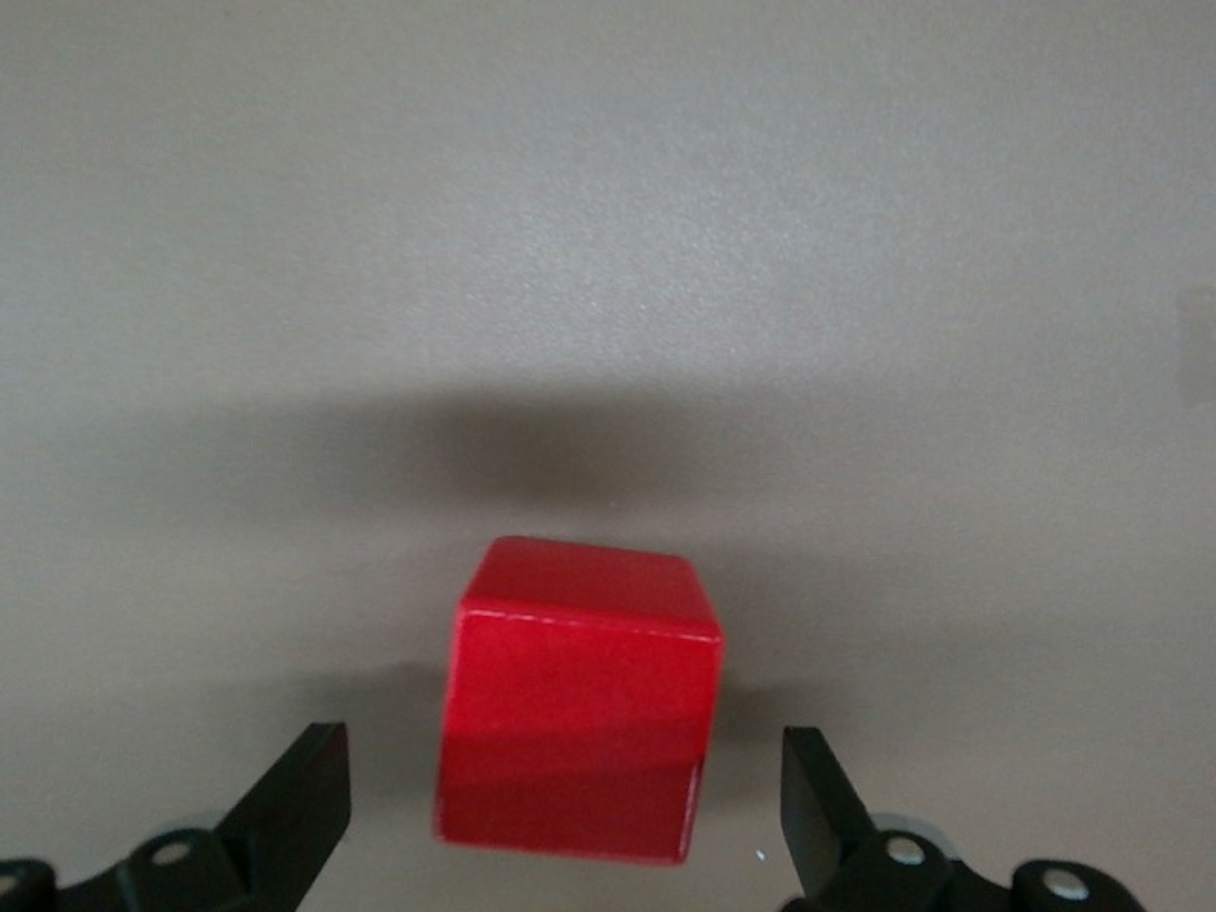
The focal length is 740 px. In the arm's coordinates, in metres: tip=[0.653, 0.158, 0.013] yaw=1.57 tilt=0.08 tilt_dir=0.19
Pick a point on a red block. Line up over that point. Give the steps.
Red block: pixel (580, 703)
Spot straight below the gripper: (567, 742)
Error right in the picture ≈ 0.004 m
Error up in the picture ≈ 0.022 m
Picture right, in the arm's axes = (cos(yaw), sin(yaw)) = (cos(1.57), sin(1.57)) = (0.001, 1.000)
Picture up, in the arm's axes = (-sin(yaw), cos(yaw)) = (-1.000, 0.001)
Move = error right × picture right + error up × picture up = 0.004 × (0.001, 1.000) + 0.022 × (-1.000, 0.001) = (-0.022, 0.004) m
New position = tip + move = (0.653, 0.158) + (-0.022, 0.004) = (0.631, 0.162) m
Length of the move = √((-0.022)² + 0.004²) = 0.022 m
Already lined up (within 0.02 m)? 0.022 ≥ 0.02, so no
